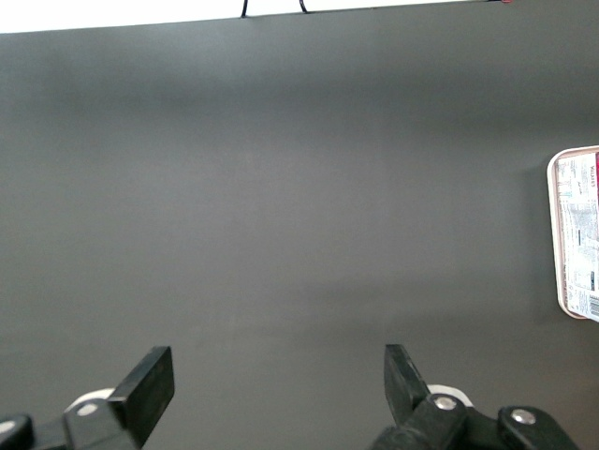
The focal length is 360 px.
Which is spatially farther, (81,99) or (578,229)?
(81,99)

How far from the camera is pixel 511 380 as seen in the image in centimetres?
58.8

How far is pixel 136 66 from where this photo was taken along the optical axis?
565 millimetres

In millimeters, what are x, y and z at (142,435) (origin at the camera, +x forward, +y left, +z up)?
(113, 50, -65)

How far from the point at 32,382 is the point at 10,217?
0.274 meters

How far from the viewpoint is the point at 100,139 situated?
57.0cm

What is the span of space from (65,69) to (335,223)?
0.487 meters

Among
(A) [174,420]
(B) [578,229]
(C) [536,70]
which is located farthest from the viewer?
(A) [174,420]

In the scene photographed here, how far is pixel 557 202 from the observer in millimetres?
552

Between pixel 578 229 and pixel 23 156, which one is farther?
pixel 23 156

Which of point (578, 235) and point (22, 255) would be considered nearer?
point (578, 235)

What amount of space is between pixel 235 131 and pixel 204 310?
289 millimetres

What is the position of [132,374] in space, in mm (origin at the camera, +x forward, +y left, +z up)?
(118, 55, -47)

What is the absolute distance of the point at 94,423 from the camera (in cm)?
9.1

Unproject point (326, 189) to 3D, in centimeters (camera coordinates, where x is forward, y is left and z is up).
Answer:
(57.1, -3.8, 6.3)

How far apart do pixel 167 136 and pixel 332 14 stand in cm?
32.1

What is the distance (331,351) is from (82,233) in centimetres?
44.3

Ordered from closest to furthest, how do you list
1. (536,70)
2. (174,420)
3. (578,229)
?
1. (578,229)
2. (536,70)
3. (174,420)

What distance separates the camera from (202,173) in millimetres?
572

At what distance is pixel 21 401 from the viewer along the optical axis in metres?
0.598

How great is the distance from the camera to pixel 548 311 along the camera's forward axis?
577 millimetres

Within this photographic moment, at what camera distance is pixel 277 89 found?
56.4cm

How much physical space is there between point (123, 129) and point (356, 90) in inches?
14.60
